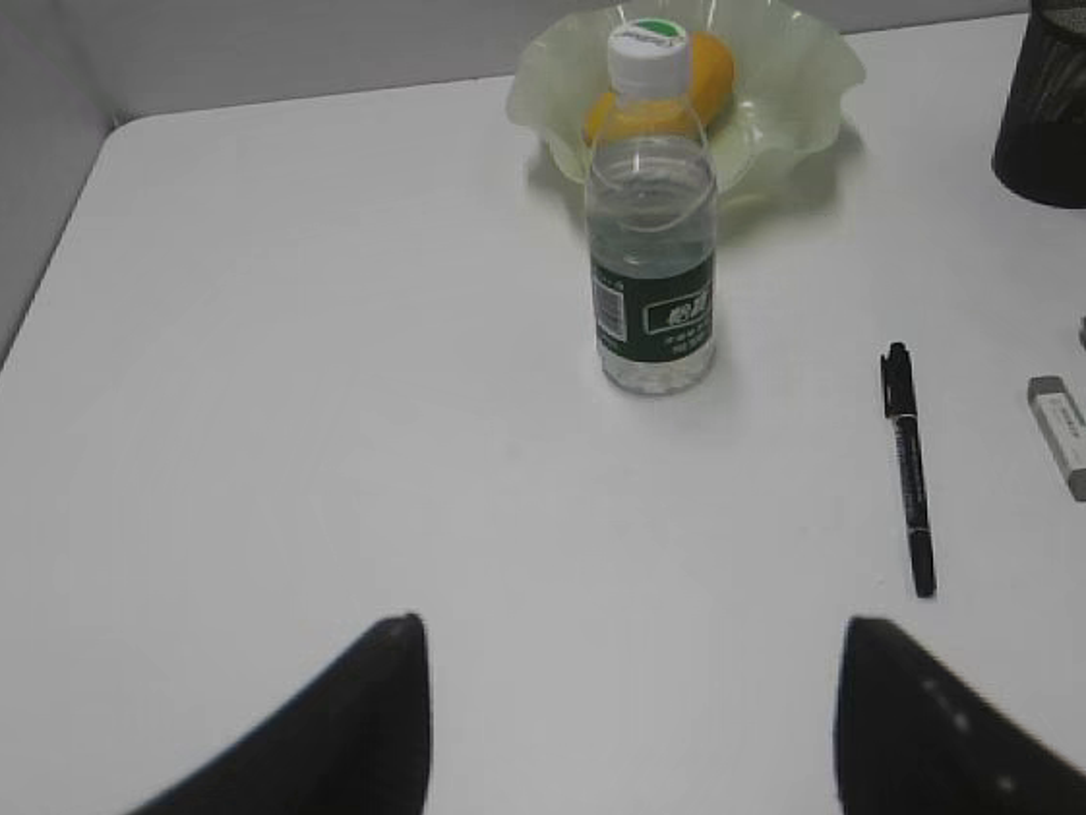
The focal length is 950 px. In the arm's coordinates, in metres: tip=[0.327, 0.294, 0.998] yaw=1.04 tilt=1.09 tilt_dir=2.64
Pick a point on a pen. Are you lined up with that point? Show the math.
Pen: at (908, 467)
Going straight down, the gripper lands: below the image
Error right in the image ≈ 0.120 m
Error up in the image ≈ 0.219 m
Image right, in the arm's axes = (cos(yaw), sin(yaw)) = (cos(1.04), sin(1.04)) = (0.506, 0.862)
Image up, in the arm's axes = (-sin(yaw), cos(yaw)) = (-0.862, 0.506)
Move = error right × image right + error up × image up = 0.120 × (0.506, 0.862) + 0.219 × (-0.862, 0.506) = (-0.128, 0.214) m
New position = tip + move = (0.327, 0.294) + (-0.128, 0.214) = (0.199, 0.508) m
Distance to move = √((-0.128)² + 0.214²) = 0.249 m
Lined up (within 0.02 m)? 0.249 ≥ 0.02, so no
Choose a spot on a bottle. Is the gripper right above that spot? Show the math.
Bottle: at (651, 252)
Going straight down, the gripper lands: below the image
Error right in the image ≈ 0.006 m
Error up in the image ≈ 0.276 m
Image right, in the arm's axes = (cos(yaw), sin(yaw)) = (cos(1.04), sin(1.04)) = (0.506, 0.862)
Image up, in the arm's axes = (-sin(yaw), cos(yaw)) = (-0.862, 0.506)
Move = error right × image right + error up × image up = 0.006 × (0.506, 0.862) + 0.276 × (-0.862, 0.506) = (-0.235, 0.145) m
New position = tip + move = (0.327, 0.294) + (-0.235, 0.145) = (0.092, 0.439) m
Distance to move = √((-0.235)² + 0.145²) = 0.276 m
Lined up (within 0.02 m)? 0.276 ≥ 0.02, so no
